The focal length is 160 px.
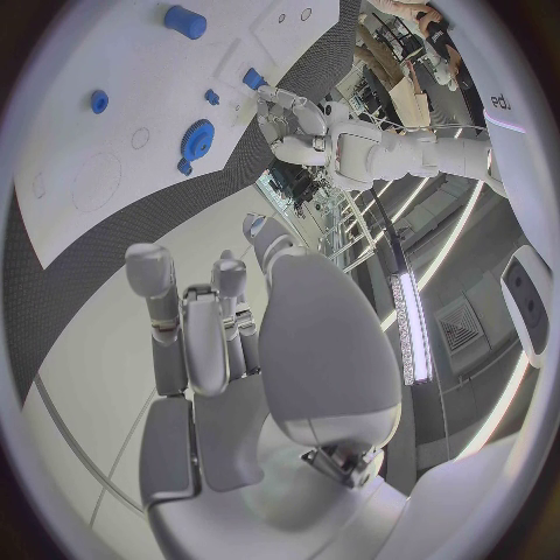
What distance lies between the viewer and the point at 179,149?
186 millimetres

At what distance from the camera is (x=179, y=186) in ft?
0.883

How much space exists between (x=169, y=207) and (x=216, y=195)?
0.226m

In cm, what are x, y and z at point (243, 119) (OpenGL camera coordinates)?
(-6.6, 26.8, -26.2)

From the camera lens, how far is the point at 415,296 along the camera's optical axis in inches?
19.18

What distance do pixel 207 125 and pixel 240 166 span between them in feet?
0.982

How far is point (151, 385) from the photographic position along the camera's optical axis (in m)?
0.808

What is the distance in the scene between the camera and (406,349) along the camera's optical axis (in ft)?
1.526

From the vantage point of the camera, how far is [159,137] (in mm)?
137

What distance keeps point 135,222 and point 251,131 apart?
312 millimetres

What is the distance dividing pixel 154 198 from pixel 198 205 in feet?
0.690

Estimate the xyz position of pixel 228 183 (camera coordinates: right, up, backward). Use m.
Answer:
(-0.161, 0.265, -0.492)

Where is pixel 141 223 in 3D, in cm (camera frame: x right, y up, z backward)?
(-25.8, 8.8, -23.5)

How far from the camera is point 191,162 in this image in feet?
0.802

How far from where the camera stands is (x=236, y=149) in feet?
1.151

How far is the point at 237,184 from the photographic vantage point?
590 millimetres

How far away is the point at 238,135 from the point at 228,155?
0.053m
